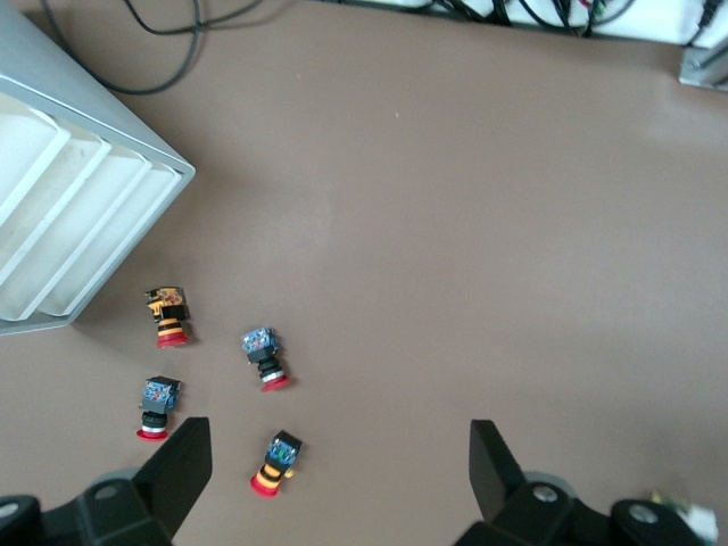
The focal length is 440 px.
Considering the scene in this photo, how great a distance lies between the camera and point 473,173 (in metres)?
0.548

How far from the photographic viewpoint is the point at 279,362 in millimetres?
575

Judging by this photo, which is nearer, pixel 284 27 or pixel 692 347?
pixel 692 347

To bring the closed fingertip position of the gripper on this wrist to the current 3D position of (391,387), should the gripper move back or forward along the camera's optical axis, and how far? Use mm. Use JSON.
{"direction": "forward", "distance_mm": 396}

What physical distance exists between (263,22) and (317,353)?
440 mm

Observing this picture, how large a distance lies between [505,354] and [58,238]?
533 millimetres

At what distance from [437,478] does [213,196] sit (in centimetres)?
46.6

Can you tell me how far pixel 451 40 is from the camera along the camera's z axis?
550 mm

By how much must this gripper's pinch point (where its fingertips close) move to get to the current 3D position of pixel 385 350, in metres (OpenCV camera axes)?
(0.033, 0.030, 0.397)

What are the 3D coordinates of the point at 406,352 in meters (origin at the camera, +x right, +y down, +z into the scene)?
(0.049, 0.094, 0.558)

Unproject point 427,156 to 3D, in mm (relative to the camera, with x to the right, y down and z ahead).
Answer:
(75, -153, 554)

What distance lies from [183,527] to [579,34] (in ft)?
2.673

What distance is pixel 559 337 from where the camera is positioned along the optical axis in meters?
0.538

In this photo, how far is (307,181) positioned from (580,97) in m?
0.353

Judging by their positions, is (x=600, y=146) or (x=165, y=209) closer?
(x=600, y=146)

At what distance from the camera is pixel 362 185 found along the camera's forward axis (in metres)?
0.563

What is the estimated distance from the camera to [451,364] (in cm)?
55.2

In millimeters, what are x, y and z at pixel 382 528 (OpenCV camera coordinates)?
(20, 322, 562)

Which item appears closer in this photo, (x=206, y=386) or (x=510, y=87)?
(x=510, y=87)

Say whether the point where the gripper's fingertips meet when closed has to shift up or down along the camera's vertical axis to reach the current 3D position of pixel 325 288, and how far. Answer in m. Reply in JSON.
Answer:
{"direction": "up", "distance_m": 0.049}

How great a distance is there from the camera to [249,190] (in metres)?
0.578

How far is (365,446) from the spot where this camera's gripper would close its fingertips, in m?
0.429

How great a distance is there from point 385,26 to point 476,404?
0.491m

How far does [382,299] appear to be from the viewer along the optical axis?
22.08 inches

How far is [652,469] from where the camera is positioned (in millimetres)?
528
